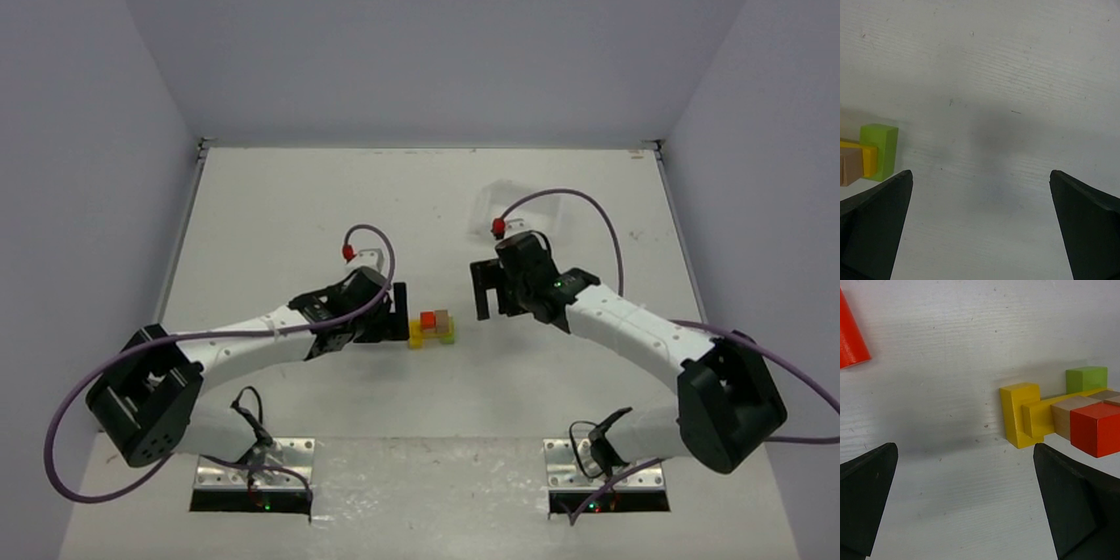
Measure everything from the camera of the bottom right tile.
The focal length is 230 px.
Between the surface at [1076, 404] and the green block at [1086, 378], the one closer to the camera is the surface at [1076, 404].
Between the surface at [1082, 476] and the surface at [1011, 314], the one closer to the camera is the surface at [1082, 476].
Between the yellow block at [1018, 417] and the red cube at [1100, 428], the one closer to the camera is the red cube.
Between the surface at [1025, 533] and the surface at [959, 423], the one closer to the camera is the surface at [959, 423].
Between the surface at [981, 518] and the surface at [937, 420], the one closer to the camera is the surface at [937, 420].
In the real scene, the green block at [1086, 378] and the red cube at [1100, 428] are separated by 77mm, point to point.
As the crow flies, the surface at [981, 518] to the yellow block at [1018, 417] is 114mm.
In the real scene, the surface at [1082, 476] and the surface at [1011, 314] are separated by 149mm, point to point.
